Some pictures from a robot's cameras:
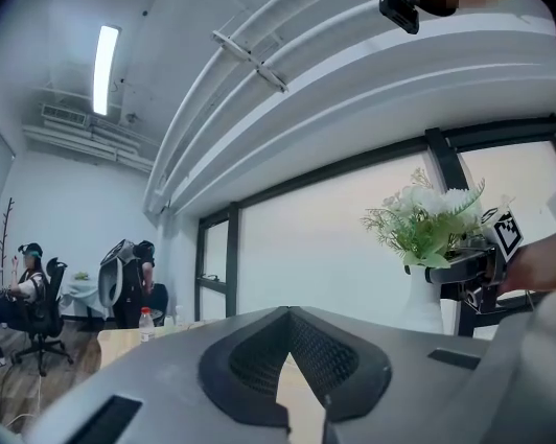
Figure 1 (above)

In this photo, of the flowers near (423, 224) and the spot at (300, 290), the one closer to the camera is the flowers near (423, 224).
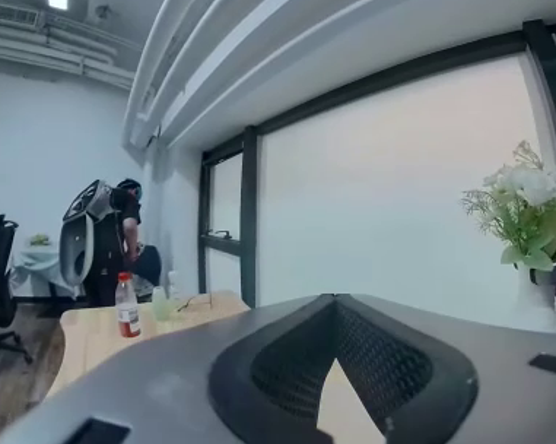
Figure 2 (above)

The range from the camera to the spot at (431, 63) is 58.5 cm.
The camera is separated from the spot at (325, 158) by 110.7 cm.
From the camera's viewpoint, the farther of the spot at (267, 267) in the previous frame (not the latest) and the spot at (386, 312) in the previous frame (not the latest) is the spot at (267, 267) in the previous frame (not the latest).
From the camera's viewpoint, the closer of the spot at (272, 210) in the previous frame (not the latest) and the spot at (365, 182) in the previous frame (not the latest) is the spot at (365, 182) in the previous frame (not the latest).
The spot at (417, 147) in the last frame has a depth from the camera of 73.2 cm.
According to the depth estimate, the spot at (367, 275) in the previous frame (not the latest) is 75.1 cm from the camera.
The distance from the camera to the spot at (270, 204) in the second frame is 147.6 cm.
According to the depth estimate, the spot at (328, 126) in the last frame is 108.5 cm from the camera.
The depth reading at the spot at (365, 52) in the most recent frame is 65.9 cm.
